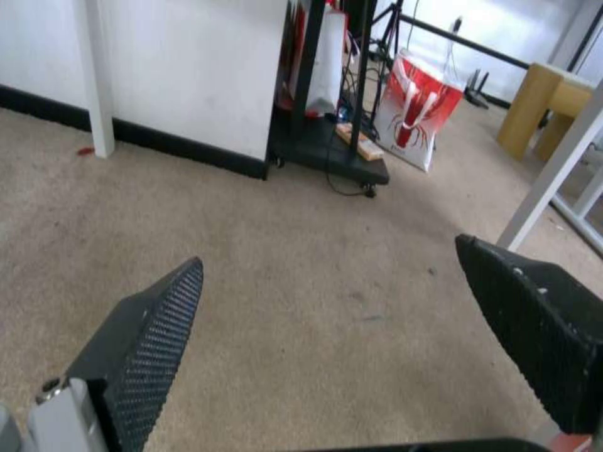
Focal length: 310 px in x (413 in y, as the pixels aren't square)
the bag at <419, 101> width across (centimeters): 25.6
